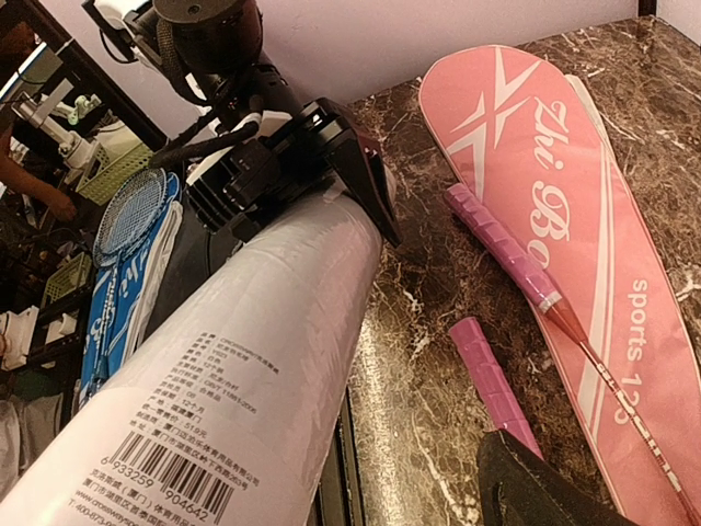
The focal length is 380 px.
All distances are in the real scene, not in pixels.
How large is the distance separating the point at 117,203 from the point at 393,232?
0.736m

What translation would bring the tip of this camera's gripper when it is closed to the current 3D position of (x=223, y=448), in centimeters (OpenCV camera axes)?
(-2.3, -1.6, -3.0)

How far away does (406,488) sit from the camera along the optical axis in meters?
0.290

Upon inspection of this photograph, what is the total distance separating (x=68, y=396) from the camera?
1.796ft

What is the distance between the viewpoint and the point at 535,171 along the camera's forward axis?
15.06 inches

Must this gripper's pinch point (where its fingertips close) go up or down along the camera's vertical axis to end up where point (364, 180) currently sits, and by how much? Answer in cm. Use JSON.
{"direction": "up", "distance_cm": 10.0}

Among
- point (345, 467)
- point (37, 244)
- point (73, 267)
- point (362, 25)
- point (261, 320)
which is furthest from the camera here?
point (37, 244)

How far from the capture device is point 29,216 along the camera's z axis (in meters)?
2.482

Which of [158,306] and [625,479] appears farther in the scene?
[158,306]

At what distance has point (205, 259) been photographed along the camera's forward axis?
1.792 feet

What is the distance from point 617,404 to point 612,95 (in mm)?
413

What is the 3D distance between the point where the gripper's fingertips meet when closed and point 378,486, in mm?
258

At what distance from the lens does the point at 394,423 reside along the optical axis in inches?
12.81

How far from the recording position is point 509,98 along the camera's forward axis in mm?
447

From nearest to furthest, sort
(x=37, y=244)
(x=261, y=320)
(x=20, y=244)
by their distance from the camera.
1. (x=261, y=320)
2. (x=20, y=244)
3. (x=37, y=244)

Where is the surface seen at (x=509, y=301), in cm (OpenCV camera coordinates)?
(16.4, 3.7, 33.6)

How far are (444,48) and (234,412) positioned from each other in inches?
26.45

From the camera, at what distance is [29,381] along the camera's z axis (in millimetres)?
672

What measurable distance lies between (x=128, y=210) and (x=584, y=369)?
0.807 metres

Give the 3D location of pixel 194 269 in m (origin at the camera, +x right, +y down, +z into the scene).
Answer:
(-0.224, 0.008, 0.547)

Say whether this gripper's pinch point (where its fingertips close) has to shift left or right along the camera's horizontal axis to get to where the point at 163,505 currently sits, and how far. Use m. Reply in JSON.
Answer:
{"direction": "left", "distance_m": 0.031}

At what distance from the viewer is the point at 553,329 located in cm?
29.4

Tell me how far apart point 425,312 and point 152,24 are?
1.161 feet

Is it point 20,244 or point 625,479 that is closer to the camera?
point 625,479

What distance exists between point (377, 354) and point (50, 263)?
322.9cm

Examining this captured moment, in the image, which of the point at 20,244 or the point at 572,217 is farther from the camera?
the point at 20,244

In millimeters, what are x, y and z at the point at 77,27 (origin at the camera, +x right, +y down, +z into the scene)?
(-435, -389, 428)
